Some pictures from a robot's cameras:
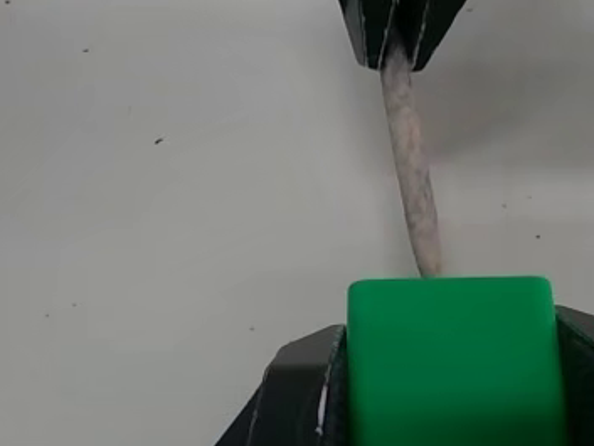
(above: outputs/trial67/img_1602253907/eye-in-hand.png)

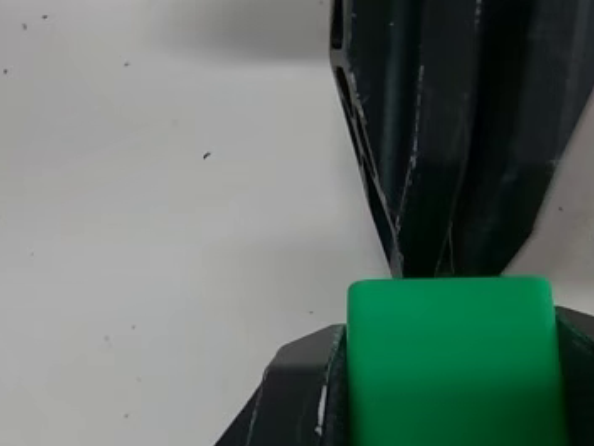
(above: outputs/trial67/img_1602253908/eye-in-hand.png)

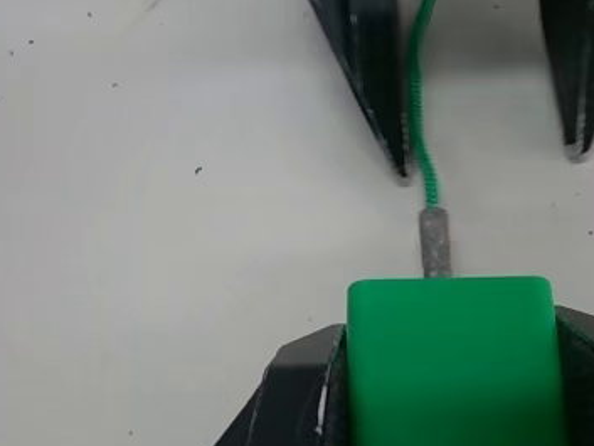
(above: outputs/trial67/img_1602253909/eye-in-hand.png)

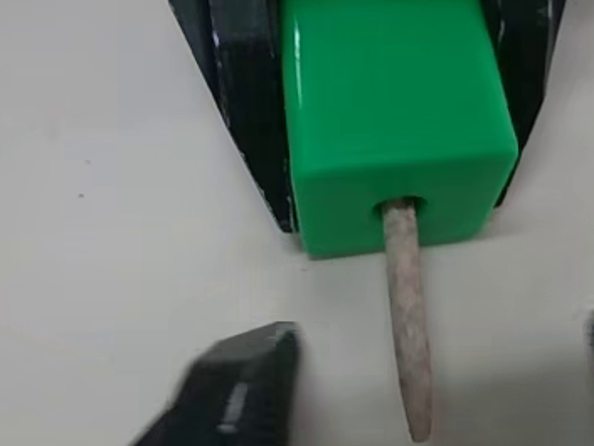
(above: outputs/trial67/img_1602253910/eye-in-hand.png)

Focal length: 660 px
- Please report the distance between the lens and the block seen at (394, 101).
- 0.085 metres
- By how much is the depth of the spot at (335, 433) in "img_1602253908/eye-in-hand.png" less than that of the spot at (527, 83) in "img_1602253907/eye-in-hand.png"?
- 0.058 metres
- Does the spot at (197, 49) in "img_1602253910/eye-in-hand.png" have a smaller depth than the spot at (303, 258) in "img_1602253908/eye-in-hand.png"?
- yes
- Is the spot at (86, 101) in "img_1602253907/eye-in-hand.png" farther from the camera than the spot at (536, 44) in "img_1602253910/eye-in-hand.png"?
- yes
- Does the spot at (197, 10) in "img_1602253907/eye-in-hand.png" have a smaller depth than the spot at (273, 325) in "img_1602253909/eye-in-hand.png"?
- no
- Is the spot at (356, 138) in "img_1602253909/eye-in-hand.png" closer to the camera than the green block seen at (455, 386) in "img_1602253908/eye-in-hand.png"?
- no
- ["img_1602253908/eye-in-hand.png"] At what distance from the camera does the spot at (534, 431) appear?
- 0.074 metres
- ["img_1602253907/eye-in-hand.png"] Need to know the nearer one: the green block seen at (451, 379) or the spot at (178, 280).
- the green block seen at (451, 379)
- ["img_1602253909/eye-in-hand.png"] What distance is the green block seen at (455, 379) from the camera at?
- 0.079 metres
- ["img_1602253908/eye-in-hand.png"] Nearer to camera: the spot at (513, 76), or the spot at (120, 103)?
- the spot at (513, 76)
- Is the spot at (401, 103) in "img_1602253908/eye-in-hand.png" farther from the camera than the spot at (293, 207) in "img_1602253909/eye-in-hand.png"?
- no
